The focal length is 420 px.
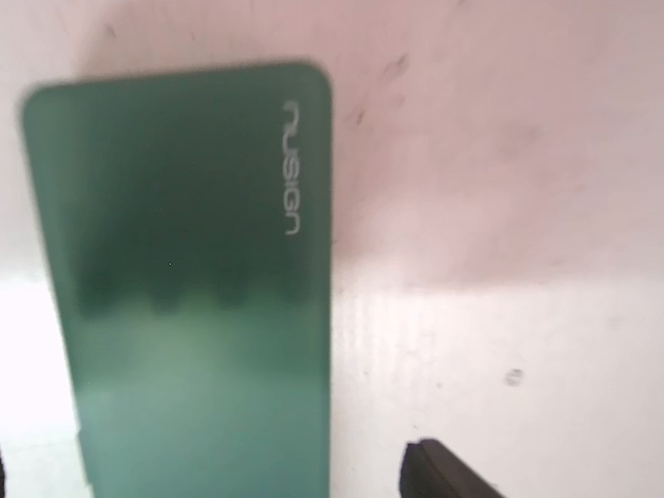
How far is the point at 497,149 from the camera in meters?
0.128

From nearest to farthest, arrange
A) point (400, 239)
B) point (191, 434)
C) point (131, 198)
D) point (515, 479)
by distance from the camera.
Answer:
point (131, 198) → point (191, 434) → point (400, 239) → point (515, 479)

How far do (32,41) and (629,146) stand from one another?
15.8 centimetres

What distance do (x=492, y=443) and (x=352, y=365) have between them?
0.056m

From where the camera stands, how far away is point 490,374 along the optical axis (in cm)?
15.4

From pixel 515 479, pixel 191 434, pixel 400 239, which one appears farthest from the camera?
pixel 515 479

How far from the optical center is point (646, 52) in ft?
0.425

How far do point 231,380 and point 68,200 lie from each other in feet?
0.189

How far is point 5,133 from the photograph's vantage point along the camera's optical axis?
91 millimetres

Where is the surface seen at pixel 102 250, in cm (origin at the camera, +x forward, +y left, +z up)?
(8.7, 5.3, -0.1)

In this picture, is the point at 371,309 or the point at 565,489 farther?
the point at 565,489

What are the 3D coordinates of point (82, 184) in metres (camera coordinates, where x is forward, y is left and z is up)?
(0.081, 0.055, 0.013)

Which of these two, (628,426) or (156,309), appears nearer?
(156,309)

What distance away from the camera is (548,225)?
14.0cm

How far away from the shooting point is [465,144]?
0.413 feet

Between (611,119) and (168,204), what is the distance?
117mm

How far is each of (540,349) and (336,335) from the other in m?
0.063

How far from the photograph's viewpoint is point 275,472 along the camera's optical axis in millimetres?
119

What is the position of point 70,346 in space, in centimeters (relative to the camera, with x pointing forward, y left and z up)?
(9.3, 6.5, -2.3)

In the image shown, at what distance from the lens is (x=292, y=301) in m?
0.103

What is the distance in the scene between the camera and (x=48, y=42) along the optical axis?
0.088 meters

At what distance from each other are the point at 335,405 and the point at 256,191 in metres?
0.082
